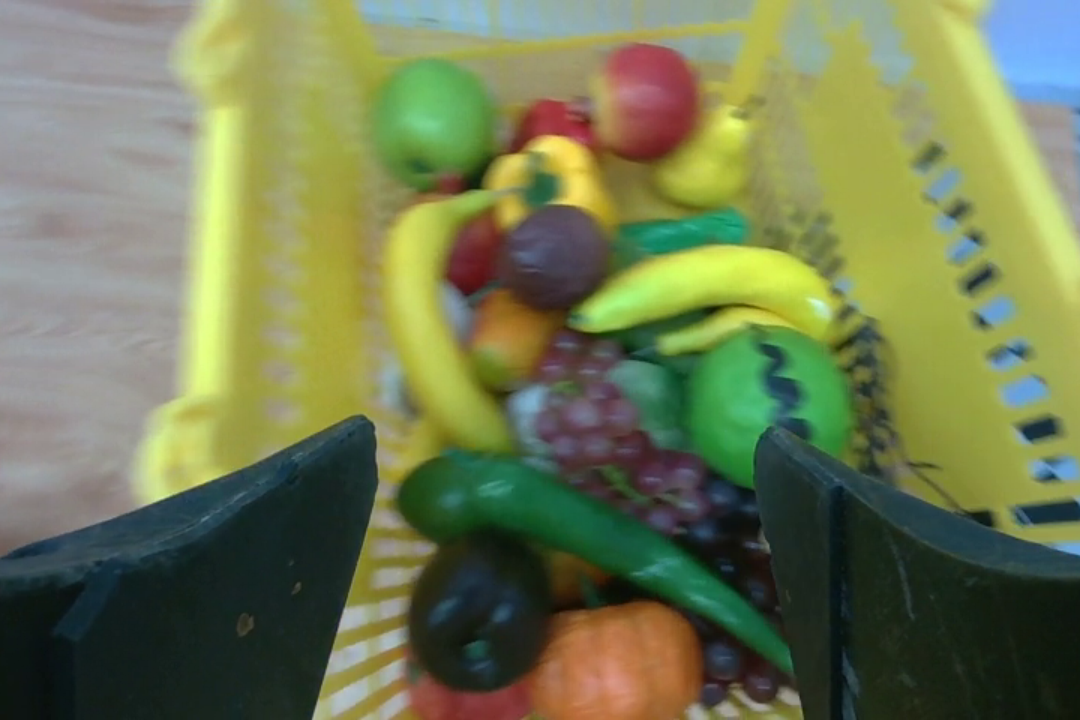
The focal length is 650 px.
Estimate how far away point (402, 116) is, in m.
0.384
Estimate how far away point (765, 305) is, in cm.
36.2
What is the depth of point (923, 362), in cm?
30.5
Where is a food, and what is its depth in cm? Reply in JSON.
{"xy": [621, 300], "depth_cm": 33.1}
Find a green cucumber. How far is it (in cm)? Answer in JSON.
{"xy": [590, 528], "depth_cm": 29.3}
